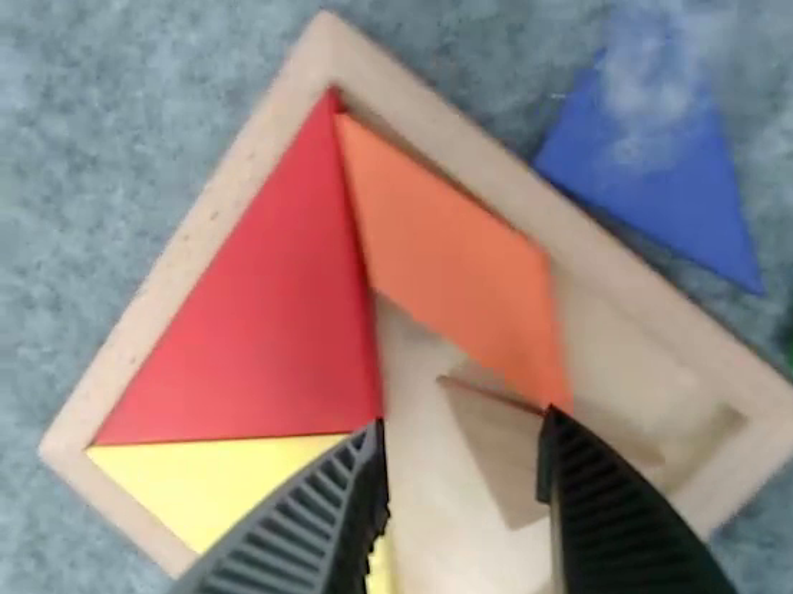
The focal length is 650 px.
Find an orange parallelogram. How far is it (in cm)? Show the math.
Position in the image: (459, 257)
Edge pixels: (415, 318), (491, 211)
Apparent span = √((491 - 415)² + (318 - 211)²) = 131 px
True span ≈ 2.6 cm
Depth = focal length × true span / apparent span = 650 × 2.6 / 131 = 12.9 cm
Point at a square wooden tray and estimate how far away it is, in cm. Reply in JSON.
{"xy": [202, 236], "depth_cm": 13.5}
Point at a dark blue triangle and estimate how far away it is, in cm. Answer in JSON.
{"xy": [660, 165], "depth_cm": 11.5}
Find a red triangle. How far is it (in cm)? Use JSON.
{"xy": [273, 324], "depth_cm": 13.5}
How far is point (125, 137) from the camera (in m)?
0.140
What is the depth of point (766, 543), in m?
0.129
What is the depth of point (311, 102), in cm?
12.4
